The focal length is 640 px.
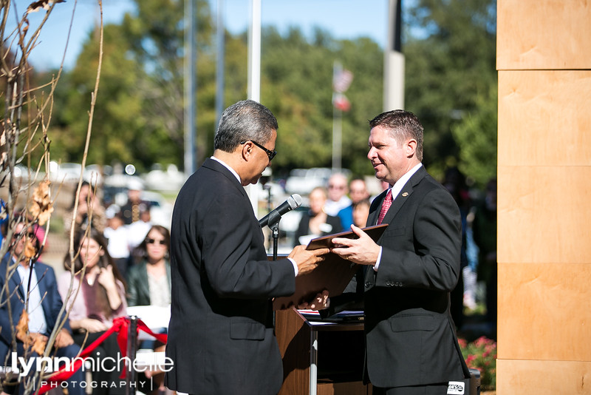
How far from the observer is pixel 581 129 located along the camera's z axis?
12.4ft

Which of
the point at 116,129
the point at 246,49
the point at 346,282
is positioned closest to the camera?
the point at 346,282

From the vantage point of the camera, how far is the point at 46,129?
286cm

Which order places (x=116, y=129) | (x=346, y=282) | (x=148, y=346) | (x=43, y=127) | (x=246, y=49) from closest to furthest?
(x=43, y=127)
(x=346, y=282)
(x=148, y=346)
(x=116, y=129)
(x=246, y=49)

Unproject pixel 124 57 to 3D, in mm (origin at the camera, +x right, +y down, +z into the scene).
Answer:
(-9982, -8171, 37625)

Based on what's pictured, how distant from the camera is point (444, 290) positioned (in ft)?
10.3

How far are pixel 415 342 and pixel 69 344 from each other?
392 centimetres

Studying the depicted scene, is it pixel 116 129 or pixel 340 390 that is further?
pixel 116 129

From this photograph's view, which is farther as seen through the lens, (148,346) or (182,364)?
(148,346)

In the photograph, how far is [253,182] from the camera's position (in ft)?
11.5

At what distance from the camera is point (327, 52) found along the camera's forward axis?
77.1 metres

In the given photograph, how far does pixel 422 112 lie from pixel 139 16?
24.8 m

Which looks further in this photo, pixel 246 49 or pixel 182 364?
pixel 246 49

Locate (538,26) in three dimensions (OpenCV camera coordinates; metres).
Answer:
(1.44, -1.01, 3.82)

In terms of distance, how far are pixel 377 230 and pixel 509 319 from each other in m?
1.20

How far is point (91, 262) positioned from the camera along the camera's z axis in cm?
653

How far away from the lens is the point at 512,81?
3.84 metres

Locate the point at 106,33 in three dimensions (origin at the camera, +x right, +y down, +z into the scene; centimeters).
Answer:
(-1094, -949, 3738)

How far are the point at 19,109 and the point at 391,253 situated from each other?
1.83 m

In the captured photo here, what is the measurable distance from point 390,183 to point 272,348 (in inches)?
44.3

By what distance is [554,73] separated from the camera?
150 inches

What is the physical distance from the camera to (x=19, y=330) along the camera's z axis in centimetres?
270

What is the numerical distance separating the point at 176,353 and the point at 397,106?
6.47 m
